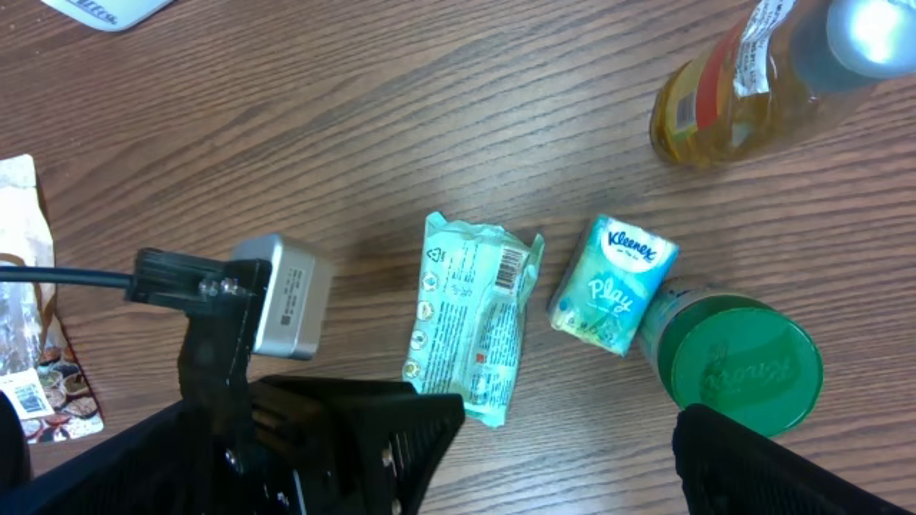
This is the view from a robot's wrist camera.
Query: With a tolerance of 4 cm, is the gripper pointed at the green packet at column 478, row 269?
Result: no
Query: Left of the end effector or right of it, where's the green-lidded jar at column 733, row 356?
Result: right
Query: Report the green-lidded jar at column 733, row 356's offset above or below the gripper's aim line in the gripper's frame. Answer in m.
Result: 0.060 m down
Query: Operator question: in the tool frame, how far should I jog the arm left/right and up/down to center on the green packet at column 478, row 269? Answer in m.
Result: 0.014 m right, 0.058 m down
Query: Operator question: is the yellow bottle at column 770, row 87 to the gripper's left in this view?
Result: no
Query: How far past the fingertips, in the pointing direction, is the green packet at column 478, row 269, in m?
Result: roughly 0.190 m
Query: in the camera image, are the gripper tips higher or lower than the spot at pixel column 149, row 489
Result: higher
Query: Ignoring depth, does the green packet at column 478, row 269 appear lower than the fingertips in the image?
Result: no
